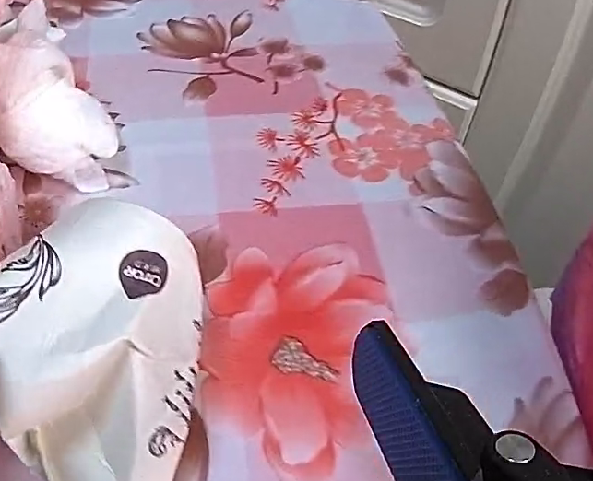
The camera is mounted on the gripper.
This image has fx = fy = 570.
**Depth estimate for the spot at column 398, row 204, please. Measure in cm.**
About 22.9 cm.

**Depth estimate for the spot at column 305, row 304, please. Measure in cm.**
About 19.6 cm.

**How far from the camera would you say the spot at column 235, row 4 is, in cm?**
About 31.3 cm.

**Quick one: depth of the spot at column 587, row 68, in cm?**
About 47.7 cm.

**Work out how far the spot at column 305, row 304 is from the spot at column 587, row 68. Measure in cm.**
About 43.4 cm.

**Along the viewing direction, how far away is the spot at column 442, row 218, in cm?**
About 22.7 cm.

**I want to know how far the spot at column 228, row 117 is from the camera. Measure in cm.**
About 25.0 cm.

